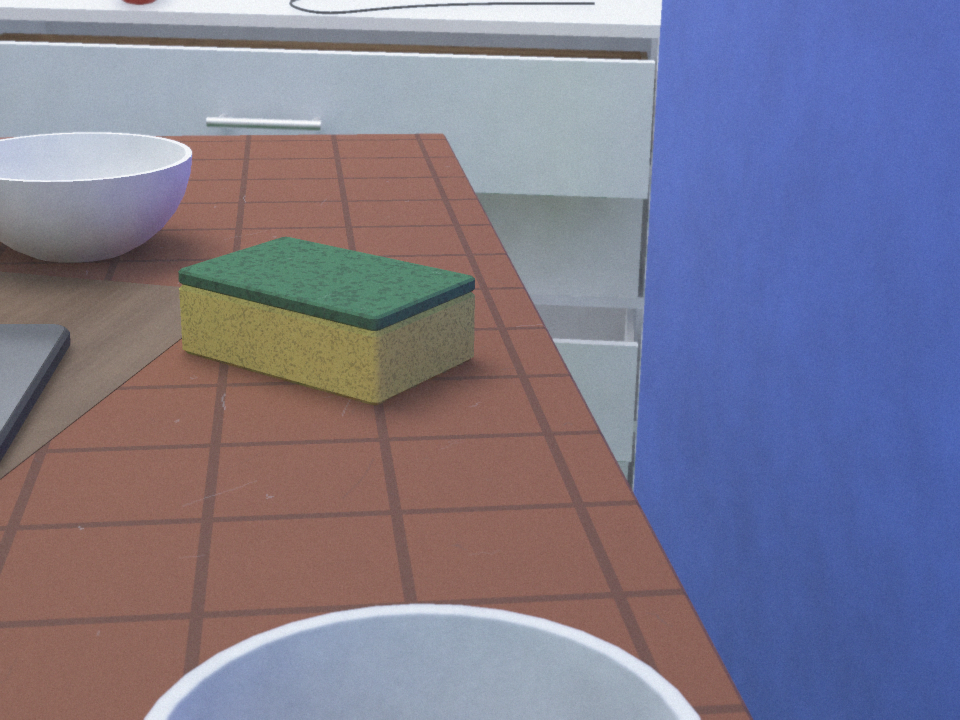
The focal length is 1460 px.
**camera to the sponge at 328,317 distance pls
Use centimeters. Answer in JSON.**
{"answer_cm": 55.1}

**Which is further into the scene, the spot at 229,360 or the bowl at 88,204? Answer in JSON.**
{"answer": "bowl at 88,204"}

**If I'm looking through this camera, how far away is the spot at 355,345 (centimeters)? Answer in JSON.**
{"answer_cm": 54.8}

